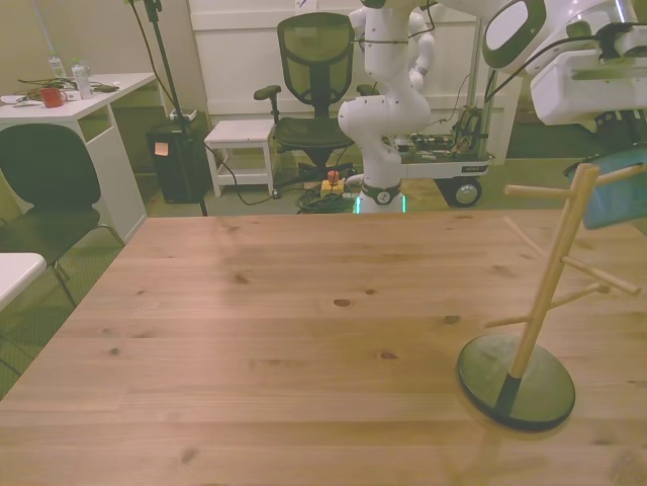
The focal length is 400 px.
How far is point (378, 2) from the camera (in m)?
0.837
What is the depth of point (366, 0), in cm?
84.0
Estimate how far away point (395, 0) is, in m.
0.842
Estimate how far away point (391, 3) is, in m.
0.849
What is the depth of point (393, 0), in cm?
84.1
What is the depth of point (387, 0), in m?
0.837
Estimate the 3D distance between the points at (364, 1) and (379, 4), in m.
0.033
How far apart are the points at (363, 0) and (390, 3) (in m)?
0.059
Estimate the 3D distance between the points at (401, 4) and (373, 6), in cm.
6.3
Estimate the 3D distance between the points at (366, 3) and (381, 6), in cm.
3.5
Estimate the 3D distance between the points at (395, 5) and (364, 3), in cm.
6.9
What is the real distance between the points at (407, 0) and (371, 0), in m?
0.082
